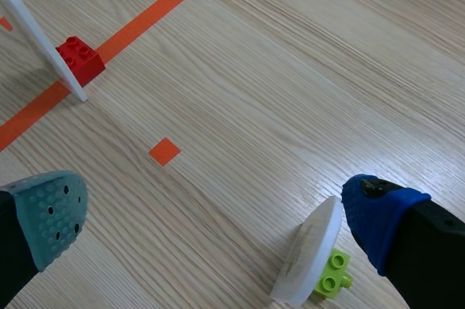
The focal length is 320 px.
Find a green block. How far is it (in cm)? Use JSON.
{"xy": [334, 278], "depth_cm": 21.5}
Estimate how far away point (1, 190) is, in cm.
8.3
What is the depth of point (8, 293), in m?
0.081
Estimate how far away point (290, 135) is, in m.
0.270
